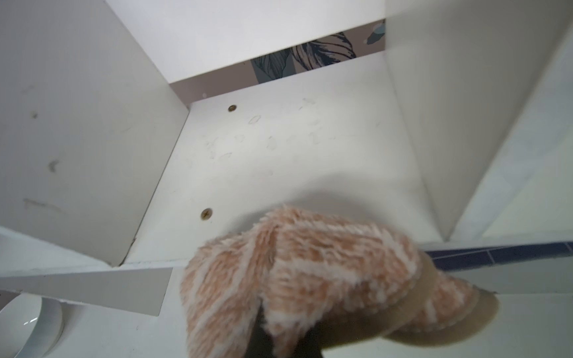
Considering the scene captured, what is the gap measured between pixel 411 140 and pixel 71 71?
200 mm

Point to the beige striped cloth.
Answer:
[306,267]

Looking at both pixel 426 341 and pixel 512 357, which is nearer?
pixel 426 341

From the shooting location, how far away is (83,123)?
0.127 m

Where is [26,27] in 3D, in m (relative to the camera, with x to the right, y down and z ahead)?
(-0.132, -0.072, 0.108)

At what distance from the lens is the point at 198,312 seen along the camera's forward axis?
0.092m

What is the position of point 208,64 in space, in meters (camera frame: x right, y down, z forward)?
(-0.066, -0.091, 0.185)

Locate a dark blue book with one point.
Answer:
(513, 254)

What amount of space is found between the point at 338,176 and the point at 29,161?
15.7 centimetres

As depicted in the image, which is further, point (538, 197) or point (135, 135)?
point (135, 135)

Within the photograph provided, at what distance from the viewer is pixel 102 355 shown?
1.148 feet

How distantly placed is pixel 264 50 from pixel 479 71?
0.154 metres

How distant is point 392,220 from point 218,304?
84mm

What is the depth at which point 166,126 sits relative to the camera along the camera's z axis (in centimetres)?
18.6

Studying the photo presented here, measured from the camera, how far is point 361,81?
0.168 meters

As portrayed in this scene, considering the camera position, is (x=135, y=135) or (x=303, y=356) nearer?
(x=303, y=356)

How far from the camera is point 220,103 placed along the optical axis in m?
0.204

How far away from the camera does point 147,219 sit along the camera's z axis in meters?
0.155

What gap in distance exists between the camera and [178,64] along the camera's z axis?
0.183m
